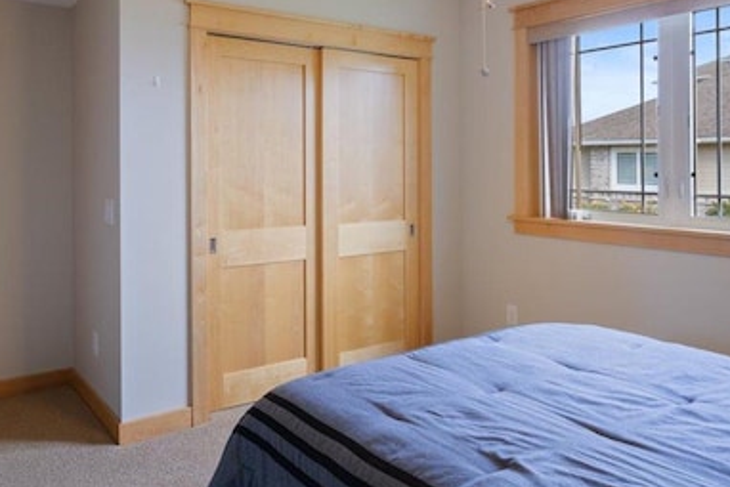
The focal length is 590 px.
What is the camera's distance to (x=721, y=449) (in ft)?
5.05

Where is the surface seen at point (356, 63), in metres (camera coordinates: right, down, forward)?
(-0.06, -1.14, 3.64)

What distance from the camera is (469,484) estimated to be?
134 centimetres

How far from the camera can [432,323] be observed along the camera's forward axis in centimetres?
420

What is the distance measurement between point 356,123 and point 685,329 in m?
2.10

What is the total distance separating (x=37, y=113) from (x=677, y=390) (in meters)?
3.51

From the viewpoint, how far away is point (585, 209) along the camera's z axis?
3.78 m

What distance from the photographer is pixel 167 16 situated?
2830mm

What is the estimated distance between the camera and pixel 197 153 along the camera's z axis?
2995 mm

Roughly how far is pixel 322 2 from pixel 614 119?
6.09 feet

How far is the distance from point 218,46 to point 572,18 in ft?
6.84

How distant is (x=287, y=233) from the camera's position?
3.46 meters

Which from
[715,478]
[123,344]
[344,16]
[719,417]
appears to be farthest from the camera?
[344,16]

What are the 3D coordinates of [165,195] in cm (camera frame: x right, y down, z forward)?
(-103, -25, 293)

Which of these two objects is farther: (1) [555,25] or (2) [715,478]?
(1) [555,25]

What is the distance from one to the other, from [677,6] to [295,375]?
2903 mm

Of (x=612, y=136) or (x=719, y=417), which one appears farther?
(x=612, y=136)

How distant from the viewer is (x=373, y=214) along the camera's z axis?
385 cm

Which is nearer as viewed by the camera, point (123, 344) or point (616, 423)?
point (616, 423)

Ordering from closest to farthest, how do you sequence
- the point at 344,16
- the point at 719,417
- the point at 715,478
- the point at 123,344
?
the point at 715,478 < the point at 719,417 < the point at 123,344 < the point at 344,16

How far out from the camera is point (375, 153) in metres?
3.82

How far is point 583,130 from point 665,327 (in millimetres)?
1216

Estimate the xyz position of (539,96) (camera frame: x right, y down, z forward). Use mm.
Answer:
(1091, -940, 3775)
